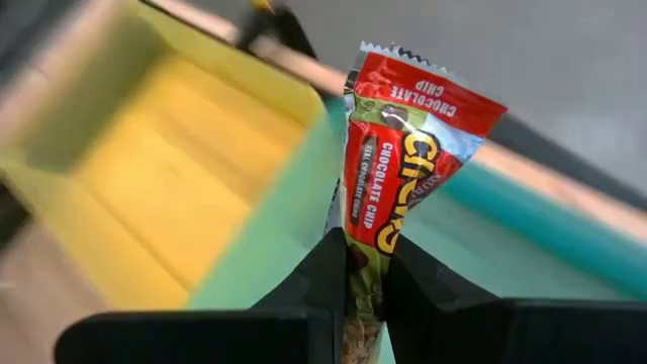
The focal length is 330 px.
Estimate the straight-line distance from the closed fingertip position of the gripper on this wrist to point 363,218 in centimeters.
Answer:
2.4

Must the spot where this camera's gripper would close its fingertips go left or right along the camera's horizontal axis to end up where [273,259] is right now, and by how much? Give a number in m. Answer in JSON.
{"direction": "left", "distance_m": 0.052}

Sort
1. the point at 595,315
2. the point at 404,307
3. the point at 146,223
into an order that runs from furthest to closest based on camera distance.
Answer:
the point at 146,223
the point at 404,307
the point at 595,315

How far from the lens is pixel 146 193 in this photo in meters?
0.307

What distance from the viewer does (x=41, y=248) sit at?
1.053 feet

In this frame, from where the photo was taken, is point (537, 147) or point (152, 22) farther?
point (152, 22)

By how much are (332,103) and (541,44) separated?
0.181 metres

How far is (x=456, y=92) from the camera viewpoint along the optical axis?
0.279ft

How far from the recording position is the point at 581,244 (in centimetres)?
18.9

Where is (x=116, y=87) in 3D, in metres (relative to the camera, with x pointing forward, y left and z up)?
(0.335, 0.219, 0.098)

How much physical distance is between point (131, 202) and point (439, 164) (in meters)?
0.311

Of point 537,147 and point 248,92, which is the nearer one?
point 537,147

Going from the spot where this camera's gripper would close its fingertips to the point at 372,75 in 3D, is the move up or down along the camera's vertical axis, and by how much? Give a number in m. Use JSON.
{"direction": "up", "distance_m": 0.047}

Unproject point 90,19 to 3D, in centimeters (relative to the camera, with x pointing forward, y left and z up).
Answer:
(39.7, 29.2, 19.9)

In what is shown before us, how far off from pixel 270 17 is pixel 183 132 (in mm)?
135

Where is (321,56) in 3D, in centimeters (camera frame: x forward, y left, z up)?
(31.2, 0.7, 12.1)

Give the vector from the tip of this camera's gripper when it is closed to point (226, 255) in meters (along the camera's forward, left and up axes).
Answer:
(0.087, 0.072, -0.025)

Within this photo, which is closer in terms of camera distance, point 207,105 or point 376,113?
point 376,113

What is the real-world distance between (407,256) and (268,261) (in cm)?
17.4

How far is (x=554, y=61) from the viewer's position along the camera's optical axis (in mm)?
251

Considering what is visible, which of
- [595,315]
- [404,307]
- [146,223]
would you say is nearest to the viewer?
[595,315]

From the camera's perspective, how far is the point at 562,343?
0.118 ft

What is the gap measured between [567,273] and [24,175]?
43.0 centimetres

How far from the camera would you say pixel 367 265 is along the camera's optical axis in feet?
0.290

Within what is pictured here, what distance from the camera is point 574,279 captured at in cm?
19.9

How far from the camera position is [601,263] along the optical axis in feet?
0.616

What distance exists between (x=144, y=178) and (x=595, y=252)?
0.356 metres
